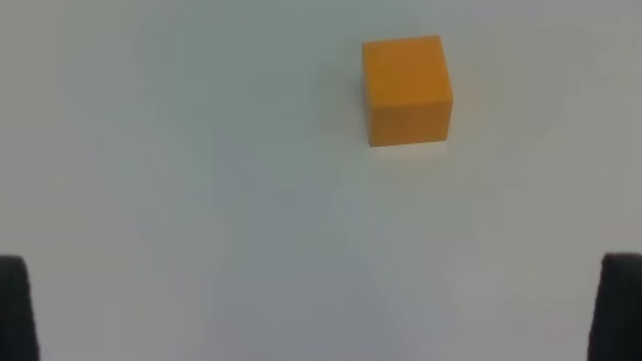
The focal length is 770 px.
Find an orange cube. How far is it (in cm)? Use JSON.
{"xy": [407, 89], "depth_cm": 36.2}
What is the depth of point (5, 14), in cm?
45.6
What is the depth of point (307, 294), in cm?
34.6
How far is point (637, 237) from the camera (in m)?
0.350
